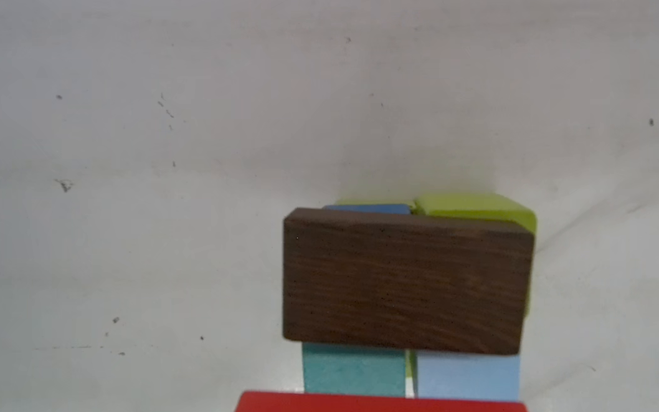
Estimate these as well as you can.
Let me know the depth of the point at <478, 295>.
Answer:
approx. 9.7 cm
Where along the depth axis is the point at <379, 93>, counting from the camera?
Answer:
approx. 15.0 cm
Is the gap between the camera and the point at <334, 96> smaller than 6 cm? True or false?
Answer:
false
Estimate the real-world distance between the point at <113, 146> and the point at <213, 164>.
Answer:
approx. 3.7 cm
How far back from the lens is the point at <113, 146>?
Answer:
approx. 16.7 cm
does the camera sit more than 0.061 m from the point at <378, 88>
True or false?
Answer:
true
